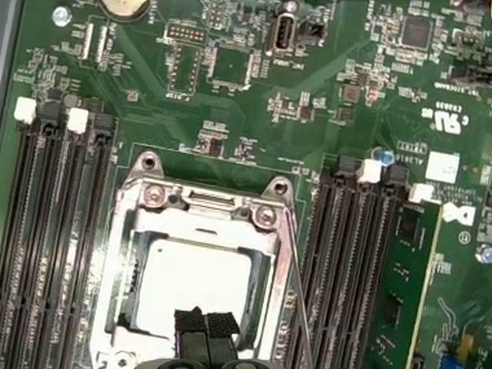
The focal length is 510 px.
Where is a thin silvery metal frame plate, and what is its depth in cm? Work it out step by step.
Location: (171, 224)
Endpoints: (106, 259), (285, 291)
Span in the image = √((285 − 106)² + (291 − 259)²) = 182 px
Real span ≈ 7.5 cm
Depth = focal length × real span / span in the image = 510 × 7.5 / 182 = 21.0 cm
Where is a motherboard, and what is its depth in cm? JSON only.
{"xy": [272, 143], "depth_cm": 21.3}
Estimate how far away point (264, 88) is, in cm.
21.2
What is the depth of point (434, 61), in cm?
21.3
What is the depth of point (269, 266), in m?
0.209
